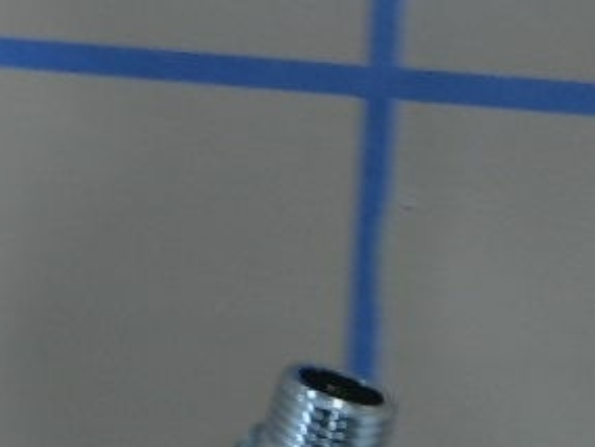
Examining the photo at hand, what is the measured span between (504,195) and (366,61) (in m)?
0.063

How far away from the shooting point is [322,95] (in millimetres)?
320

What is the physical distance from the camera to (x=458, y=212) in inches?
12.75

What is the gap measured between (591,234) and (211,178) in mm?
125

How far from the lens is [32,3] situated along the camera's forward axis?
320mm

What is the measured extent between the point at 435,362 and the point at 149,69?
0.448 ft

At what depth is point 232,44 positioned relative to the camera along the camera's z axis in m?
0.319

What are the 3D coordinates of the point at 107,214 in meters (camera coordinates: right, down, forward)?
(-0.065, -0.003, 0.329)

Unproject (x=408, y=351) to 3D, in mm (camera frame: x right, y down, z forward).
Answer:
(36, 42, 331)

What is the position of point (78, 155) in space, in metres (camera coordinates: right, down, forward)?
(-0.075, -0.023, 0.327)

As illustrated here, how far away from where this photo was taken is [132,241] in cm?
33.0

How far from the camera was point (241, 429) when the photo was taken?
0.337m

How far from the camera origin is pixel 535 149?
0.320 meters

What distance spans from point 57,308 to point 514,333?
0.154 metres

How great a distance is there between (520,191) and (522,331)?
4.6 centimetres

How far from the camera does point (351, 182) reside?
324 millimetres

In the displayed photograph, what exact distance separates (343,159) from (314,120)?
0.016m

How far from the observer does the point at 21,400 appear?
0.340 m
